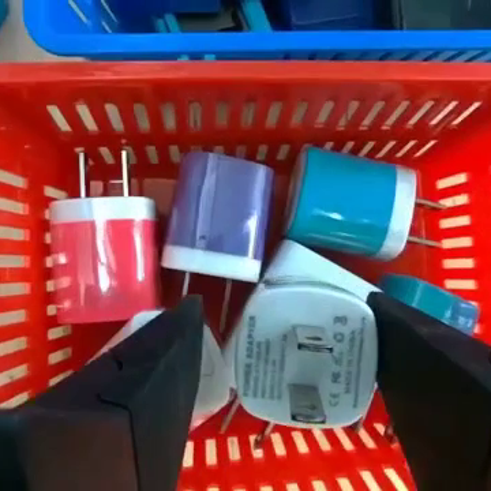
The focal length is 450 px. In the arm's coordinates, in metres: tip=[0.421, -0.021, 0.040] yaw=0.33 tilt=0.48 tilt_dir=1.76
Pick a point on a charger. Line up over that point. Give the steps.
Charger: pixel (302, 348)
Where the gripper would land: (293, 316)
Error right in the image ≈ 0.000 m
Error up in the image ≈ -0.006 m
Image right, in the arm's axes = (cos(yaw), sin(yaw)) = (cos(0.33), sin(0.33)) = (0.946, 0.324)
Image up, in the arm's axes = (-sin(yaw), cos(yaw)) = (-0.324, 0.946)
Move = error right * image right + error up * image up = 0.000 * (0.946, 0.324) + (-0.006) * (-0.324, 0.946) = (0.002, -0.006) m
New position = tip + move = (0.421, -0.021) + (0.002, -0.006) = (0.423, -0.027) m
Distance to move = sqrt(0.002^2 + (-0.006)^2) = 0.006 m
Lined up before the move (within 0.02 m)? 0.006 < 0.02, so yes
